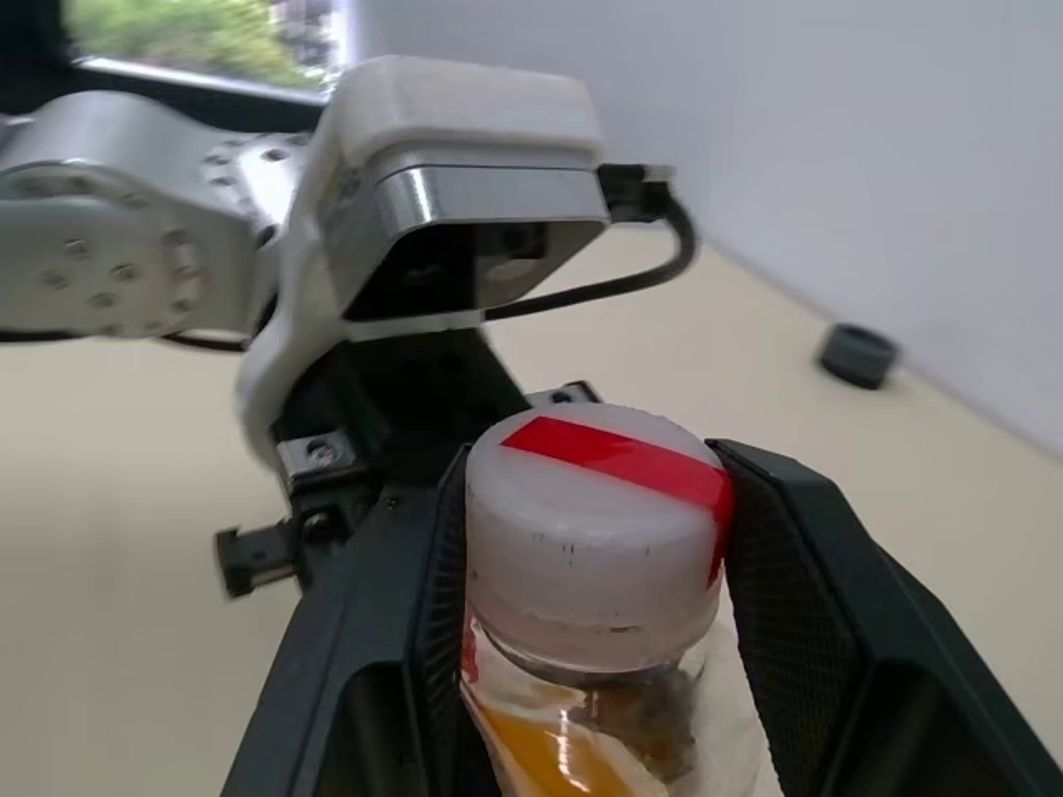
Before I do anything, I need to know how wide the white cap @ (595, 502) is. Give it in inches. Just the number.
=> 1.3
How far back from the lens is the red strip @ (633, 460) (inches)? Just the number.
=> 3.6
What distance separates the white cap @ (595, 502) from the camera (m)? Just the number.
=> 0.085
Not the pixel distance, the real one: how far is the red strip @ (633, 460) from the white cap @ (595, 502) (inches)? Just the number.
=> 0.4
